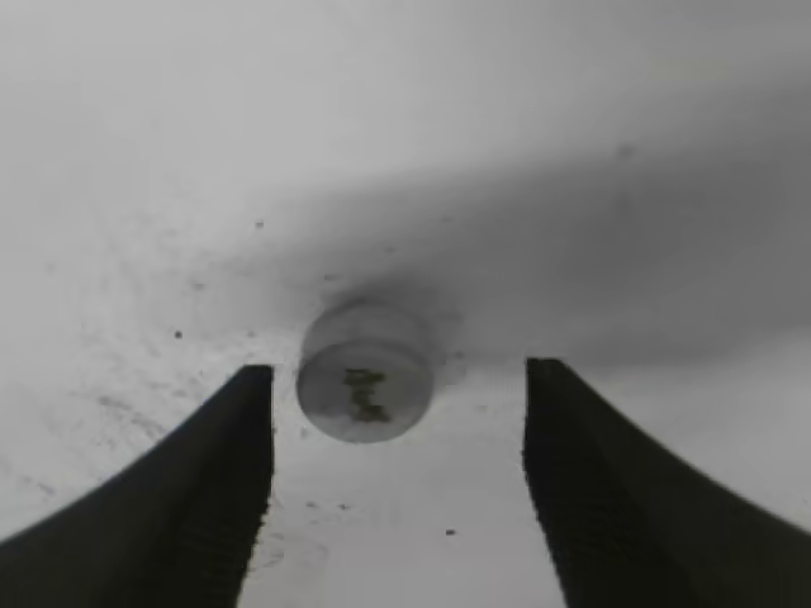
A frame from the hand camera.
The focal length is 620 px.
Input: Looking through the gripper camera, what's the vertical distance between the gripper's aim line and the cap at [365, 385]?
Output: Nudge it 0.1 inches up.
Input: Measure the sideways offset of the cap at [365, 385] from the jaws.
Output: 0.3 inches to the left.
